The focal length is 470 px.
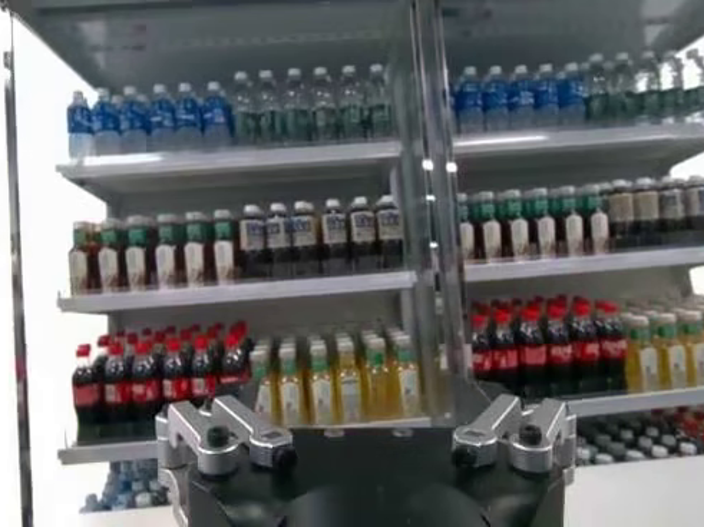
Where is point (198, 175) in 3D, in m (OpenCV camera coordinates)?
(-0.420, -0.240, 1.276)

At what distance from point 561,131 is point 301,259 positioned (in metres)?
0.826

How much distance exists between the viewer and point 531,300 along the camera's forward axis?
4.864 ft

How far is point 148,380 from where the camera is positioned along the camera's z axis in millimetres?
1125

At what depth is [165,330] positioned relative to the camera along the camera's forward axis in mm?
1372

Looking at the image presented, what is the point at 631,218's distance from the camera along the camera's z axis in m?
1.311

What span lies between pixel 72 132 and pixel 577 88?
139.0 cm

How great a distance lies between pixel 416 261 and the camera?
1.204 metres

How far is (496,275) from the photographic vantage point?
124.3 cm

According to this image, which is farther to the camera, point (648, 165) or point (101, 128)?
point (648, 165)

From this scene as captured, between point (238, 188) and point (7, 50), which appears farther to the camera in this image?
point (238, 188)

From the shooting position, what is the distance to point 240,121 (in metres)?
1.263

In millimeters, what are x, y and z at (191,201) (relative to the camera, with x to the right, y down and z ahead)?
(-517, -199, 1500)

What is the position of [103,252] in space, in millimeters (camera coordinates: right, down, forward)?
(-632, -27, 1172)

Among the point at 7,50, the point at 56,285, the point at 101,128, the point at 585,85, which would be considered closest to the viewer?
the point at 7,50

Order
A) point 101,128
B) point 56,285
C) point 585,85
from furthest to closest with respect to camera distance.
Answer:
1. point 56,285
2. point 585,85
3. point 101,128

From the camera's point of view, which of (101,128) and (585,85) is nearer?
(101,128)

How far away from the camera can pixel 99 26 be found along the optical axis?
3.983 feet

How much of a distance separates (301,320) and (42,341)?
937 mm

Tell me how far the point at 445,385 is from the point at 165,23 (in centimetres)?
116.4

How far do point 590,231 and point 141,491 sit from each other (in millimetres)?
1368

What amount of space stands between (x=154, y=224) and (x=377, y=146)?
2.040 ft

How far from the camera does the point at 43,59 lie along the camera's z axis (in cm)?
166.8
